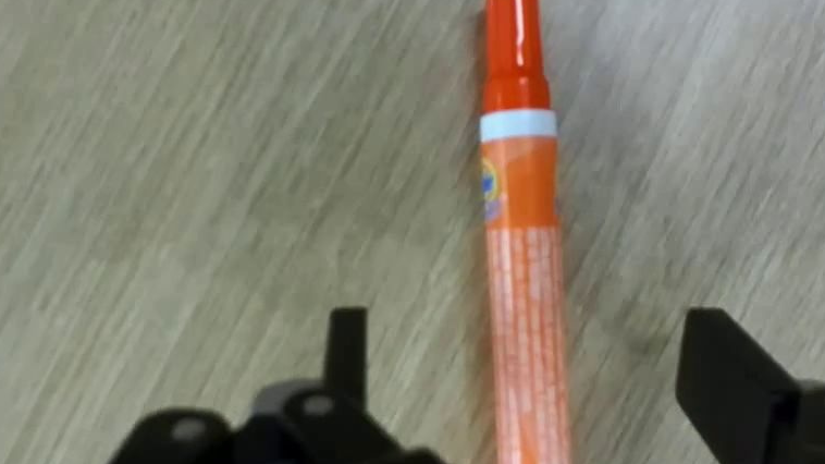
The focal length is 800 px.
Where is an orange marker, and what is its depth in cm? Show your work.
Position in the image: (522, 248)
Edge pixels: (487, 256), (561, 252)
Apparent size = √((561 − 487)² + (256 − 252)²) = 74 px
Real size ≈ 1.5 cm
Distance = focal length × real size ÷ apparent size = 800 × 1.5 ÷ 74 = 16.2 cm
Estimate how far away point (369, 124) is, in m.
0.18
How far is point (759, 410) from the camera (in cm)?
13.2
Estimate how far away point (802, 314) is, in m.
0.18
